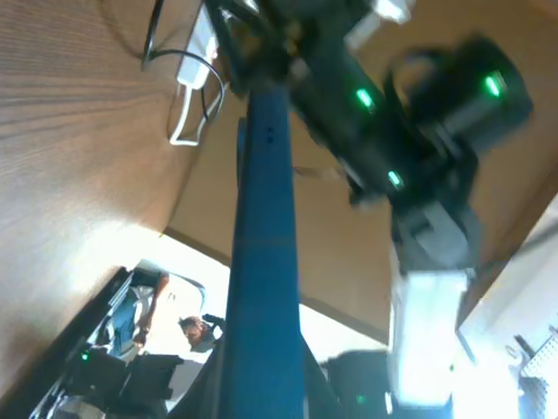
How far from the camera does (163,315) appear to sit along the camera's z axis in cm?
263.4

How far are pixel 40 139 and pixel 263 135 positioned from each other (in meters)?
0.198

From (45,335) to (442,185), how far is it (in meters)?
0.435

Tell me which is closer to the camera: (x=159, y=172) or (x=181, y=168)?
(x=159, y=172)

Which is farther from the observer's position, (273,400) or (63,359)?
(63,359)

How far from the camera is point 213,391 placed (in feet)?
0.212

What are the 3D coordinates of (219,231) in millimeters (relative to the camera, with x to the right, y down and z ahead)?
(-159, 56, 992)

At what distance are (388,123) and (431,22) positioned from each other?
2.115 ft

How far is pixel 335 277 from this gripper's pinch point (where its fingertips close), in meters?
0.925

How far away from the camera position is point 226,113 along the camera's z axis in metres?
0.885

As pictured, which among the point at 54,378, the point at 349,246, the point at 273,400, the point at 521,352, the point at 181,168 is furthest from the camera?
the point at 521,352

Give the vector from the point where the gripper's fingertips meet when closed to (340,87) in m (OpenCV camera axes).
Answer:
(0.047, -0.121, 0.176)

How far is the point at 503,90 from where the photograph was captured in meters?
0.254

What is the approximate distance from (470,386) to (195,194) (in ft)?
9.318

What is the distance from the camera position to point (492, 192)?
897mm

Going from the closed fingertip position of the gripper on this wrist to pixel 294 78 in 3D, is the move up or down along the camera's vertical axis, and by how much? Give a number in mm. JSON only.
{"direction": "up", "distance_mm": 128}

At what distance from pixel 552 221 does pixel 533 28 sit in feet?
7.176

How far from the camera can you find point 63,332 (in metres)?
0.471

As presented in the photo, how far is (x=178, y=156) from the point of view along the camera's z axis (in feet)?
2.286

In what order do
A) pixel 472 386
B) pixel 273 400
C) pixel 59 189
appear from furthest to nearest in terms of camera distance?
1. pixel 472 386
2. pixel 59 189
3. pixel 273 400

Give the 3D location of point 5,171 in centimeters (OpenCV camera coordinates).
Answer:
(-16.5, -2.3, 22.1)

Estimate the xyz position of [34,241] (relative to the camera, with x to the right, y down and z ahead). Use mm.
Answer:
(-195, 25, 294)

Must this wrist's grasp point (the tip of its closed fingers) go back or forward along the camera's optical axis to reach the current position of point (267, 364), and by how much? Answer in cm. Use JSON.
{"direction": "back", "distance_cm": 2.5}

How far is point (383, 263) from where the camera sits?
97.2cm

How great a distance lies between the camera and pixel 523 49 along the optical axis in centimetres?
80.8

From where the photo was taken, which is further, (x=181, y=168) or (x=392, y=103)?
(x=181, y=168)

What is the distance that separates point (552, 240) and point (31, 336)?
315.8 cm
